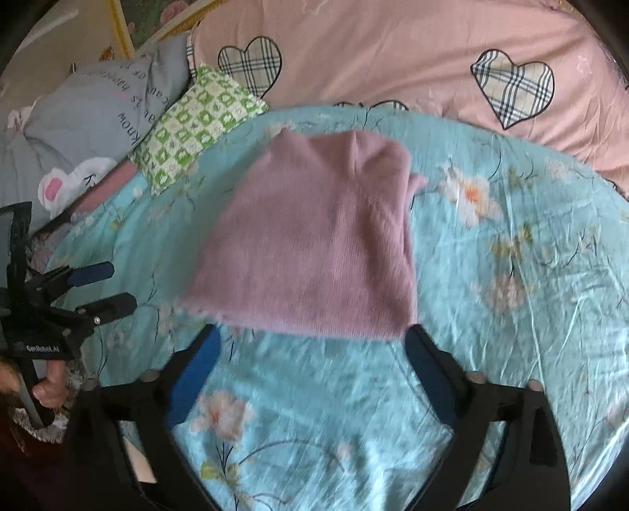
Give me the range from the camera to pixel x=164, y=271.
30.8 cm

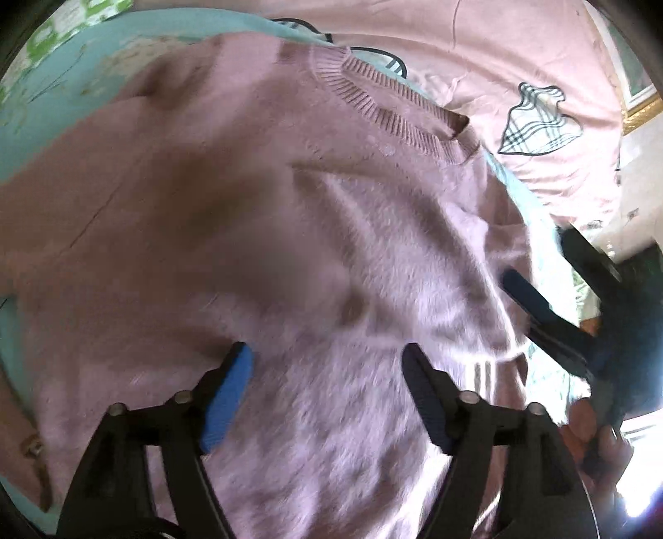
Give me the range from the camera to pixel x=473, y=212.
23.6 cm

